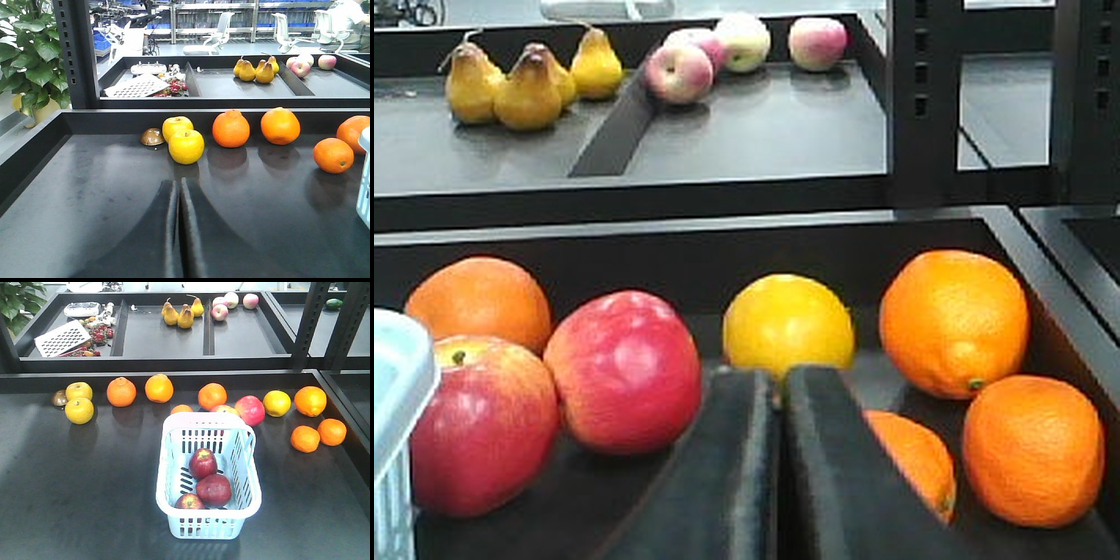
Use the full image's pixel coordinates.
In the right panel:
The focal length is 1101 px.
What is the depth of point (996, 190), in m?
0.927
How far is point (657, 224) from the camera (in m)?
0.857
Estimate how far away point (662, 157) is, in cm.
117.2
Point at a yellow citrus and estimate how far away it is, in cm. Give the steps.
Location: (789, 326)
Opposite edges: (722, 327), (853, 327)
Size in the image = 853 - 722 = 131 px
Actual size ≈ 8.1 cm
Distance from the camera = focal length · actual size / size in the image = 1101 · 8.1 / 131 = 68.1 cm
